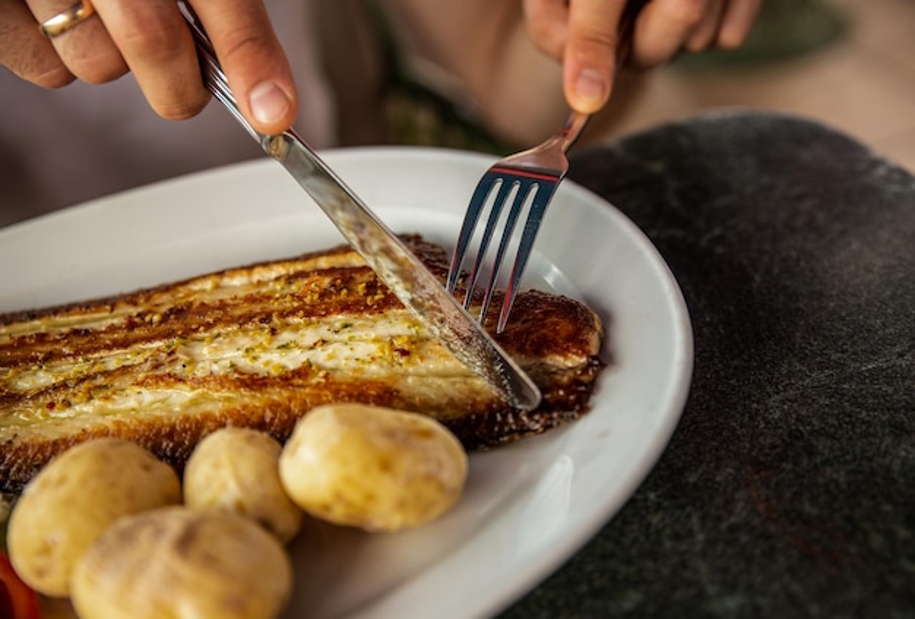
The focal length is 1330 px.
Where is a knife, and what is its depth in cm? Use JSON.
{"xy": [379, 246], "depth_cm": 36.3}
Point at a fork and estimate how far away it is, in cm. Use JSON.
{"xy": [525, 190], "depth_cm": 38.4}
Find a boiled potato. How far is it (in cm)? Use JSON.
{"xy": [373, 467], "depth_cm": 31.7}
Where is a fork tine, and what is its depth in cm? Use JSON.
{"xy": [525, 248], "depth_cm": 37.3}
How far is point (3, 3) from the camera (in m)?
0.407
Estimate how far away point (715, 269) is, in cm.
43.4
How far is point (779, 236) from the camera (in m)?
0.445
